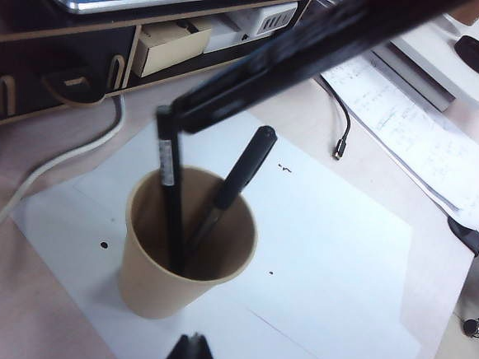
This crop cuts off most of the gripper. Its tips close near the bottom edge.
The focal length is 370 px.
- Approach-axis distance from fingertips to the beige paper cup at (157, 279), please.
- 8.4 centimeters
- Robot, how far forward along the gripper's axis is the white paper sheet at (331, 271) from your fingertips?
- 21.0 centimeters
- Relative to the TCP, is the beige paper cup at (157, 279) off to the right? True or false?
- false
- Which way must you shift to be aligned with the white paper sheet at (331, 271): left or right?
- right
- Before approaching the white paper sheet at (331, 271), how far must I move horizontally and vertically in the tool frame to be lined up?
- right 10.0 centimeters, then down 15.0 centimeters
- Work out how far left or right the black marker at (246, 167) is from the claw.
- right 1.6 centimeters
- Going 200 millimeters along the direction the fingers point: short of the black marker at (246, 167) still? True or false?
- false
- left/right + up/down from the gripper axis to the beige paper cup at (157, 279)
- left 3.0 centimeters, then down 5.1 centimeters
